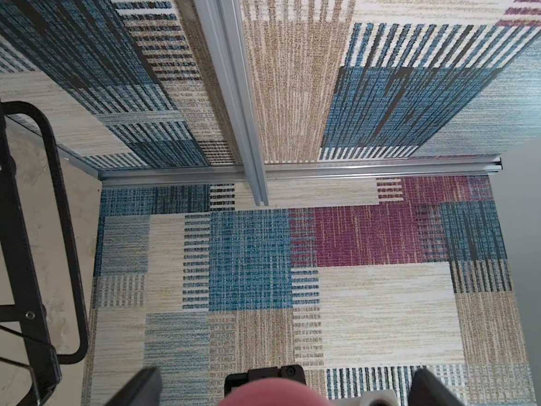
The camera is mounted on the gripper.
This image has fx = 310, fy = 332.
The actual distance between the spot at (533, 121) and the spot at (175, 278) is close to 777 mm.
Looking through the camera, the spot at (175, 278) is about 728 mm away.
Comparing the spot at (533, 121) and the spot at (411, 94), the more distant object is the spot at (533, 121).
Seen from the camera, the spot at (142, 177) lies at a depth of 756 mm.
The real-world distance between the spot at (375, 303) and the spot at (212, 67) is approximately 556 mm.
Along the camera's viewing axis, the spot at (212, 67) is 422 mm out.
